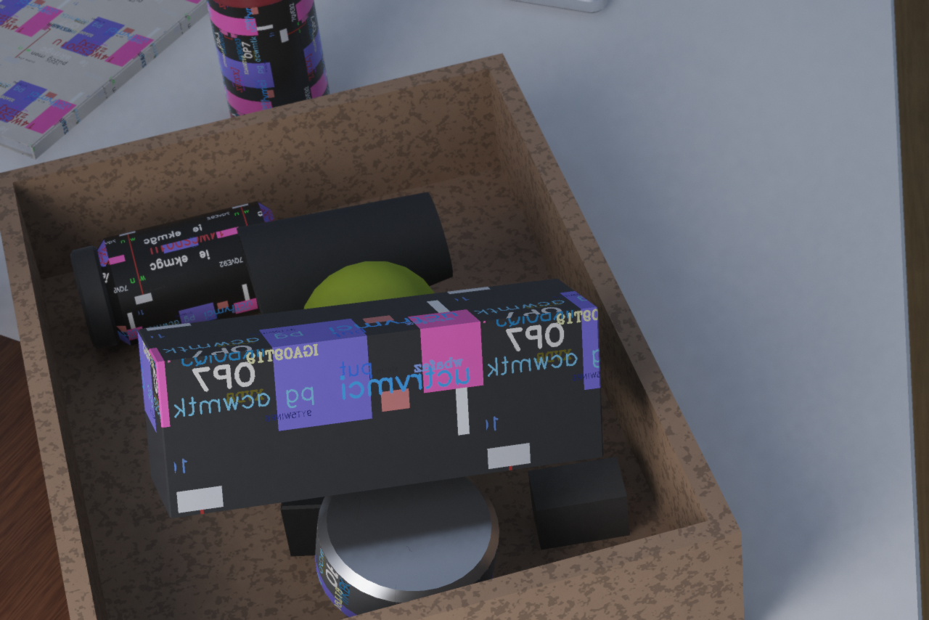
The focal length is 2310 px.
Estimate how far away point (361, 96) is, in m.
1.318
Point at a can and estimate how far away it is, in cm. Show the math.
Pixel: (404, 543)
Edges: (316, 559), (498, 533)
Apparent size = √((498 − 316)² + (559 − 533)²) = 184 px
Actual size ≈ 8.6 cm
Depth = focal length × actual size / apparent size = 2310 × 8.6 / 184 = 108.0 cm
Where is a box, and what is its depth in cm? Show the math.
Pixel: (370, 395)
Edges: (147, 424), (599, 369)
Apparent size = √((599 − 147)² + (424 − 369)²) = 455 px
Actual size ≈ 21.0 cm
Depth = focal length × actual size / apparent size = 2310 × 21.0 / 455 = 106.6 cm
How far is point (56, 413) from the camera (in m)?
1.144
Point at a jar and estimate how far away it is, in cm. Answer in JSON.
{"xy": [167, 275], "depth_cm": 124.7}
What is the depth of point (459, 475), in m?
1.065
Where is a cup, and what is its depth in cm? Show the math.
Pixel: (340, 244)
Edges: (248, 272), (444, 236)
Apparent size = √((444 − 248)² + (272 − 236)²) = 199 px
Actual size ≈ 10.3 cm
Depth = focal length × actual size / apparent size = 2310 × 10.3 / 199 = 119.6 cm
